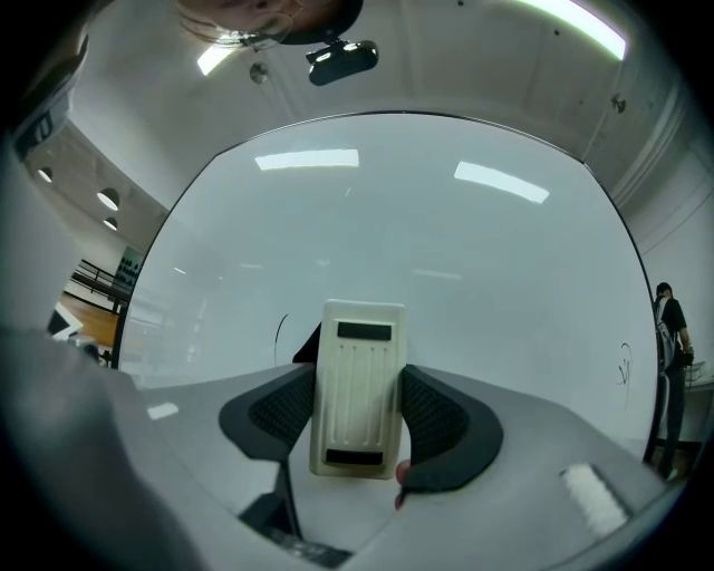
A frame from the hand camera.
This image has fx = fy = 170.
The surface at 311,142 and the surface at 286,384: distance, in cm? ~46.1 centimeters
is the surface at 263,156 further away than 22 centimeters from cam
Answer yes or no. yes
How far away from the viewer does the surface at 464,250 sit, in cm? ~15.7 centimeters
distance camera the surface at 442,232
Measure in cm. ~16.9 centimeters
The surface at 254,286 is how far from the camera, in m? ~0.175 meters
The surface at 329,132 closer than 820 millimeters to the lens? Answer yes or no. yes
